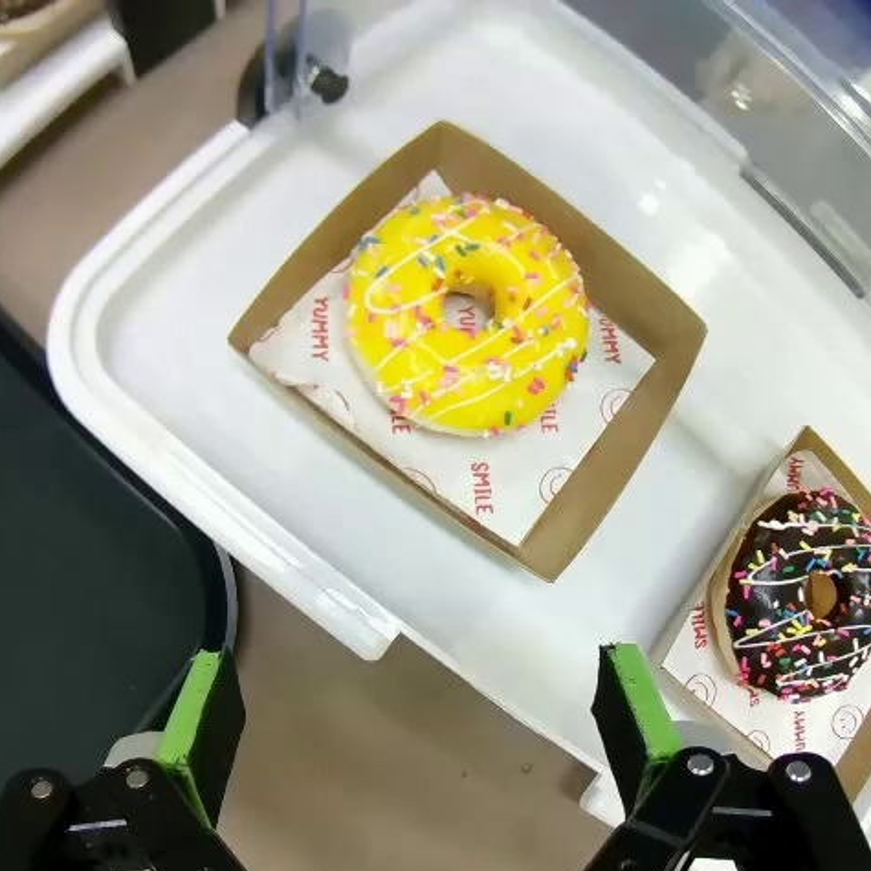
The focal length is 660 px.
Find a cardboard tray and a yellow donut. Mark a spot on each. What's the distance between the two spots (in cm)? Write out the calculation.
Cardboard tray: at (626, 292), depth ≈ 26.4 cm
Yellow donut: at (453, 380), depth ≈ 22.6 cm
Difference across the image ≈ 8.3 cm
Depth difference = 26.4 - 22.6 = 3.8 cm
Distance = sqrt(difference across the image^2 + depth difference^2) = sqrt(8.3^2 + 3.8^2) = 9.1 cm
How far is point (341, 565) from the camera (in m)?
0.238
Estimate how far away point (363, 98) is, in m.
0.274
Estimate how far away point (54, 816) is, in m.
0.073
